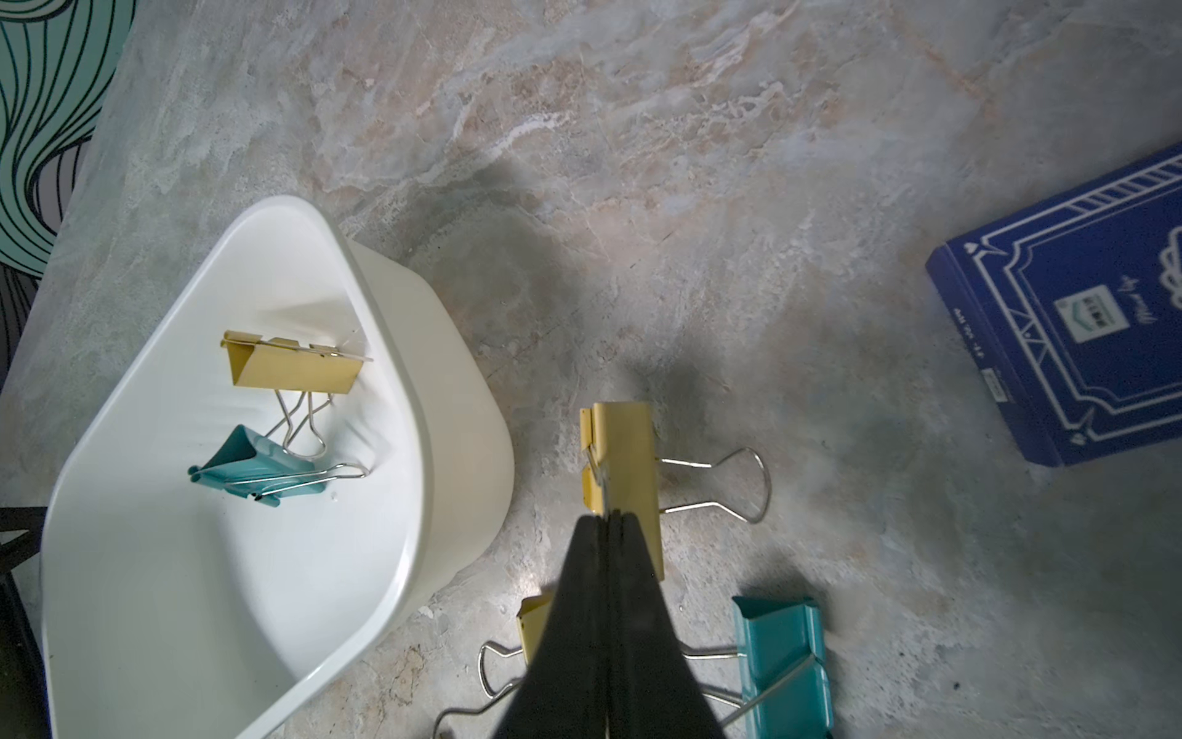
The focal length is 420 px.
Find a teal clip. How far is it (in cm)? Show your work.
Location: (777, 629)
Endpoints: (741, 667), (825, 670)
Apparent size = sqrt((825 - 741)^2 + (670 - 667)^2) = 84 px
Physical size ≈ 2.4 cm
Distance from the camera = focal length * physical size / apparent size = 420 * 2.4 / 84 = 12.0 cm
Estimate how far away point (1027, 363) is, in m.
0.107
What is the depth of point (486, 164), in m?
0.208
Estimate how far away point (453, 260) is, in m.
0.206
